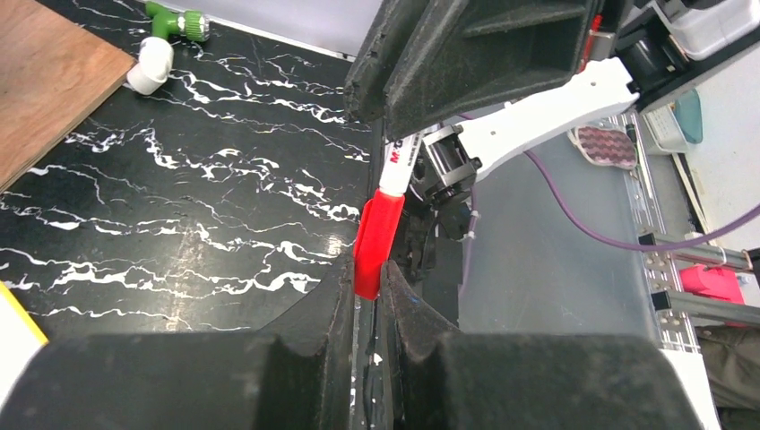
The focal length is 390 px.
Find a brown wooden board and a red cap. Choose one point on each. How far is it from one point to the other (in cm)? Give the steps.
Brown wooden board: pixel (64, 69), depth ≈ 46.4 cm
Red cap: pixel (381, 214), depth ≈ 13.9 cm
Offset in the image plane ≈ 41.7 cm
Depth offset = 46.4 − 13.9 = 32.5 cm
Straight-line distance = √(offset in the image plane² + depth offset²) = √(41.7² + 32.5²) = 52.9 cm
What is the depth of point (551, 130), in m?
0.43
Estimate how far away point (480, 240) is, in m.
0.59
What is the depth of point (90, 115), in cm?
46.6
